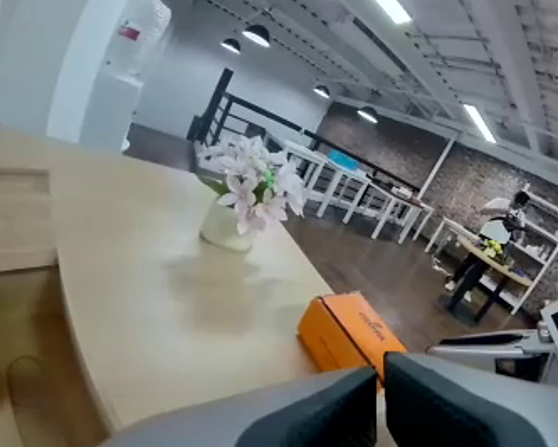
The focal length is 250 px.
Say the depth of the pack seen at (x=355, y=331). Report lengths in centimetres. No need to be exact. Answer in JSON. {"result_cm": 28}
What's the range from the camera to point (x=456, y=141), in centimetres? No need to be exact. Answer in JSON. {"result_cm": 400}
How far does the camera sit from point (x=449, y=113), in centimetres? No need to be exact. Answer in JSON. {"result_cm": 384}
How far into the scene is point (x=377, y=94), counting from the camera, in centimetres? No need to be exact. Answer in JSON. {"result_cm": 482}
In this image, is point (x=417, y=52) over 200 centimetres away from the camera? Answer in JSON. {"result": true}
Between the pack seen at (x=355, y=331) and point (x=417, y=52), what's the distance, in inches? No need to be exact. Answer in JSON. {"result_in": 168}
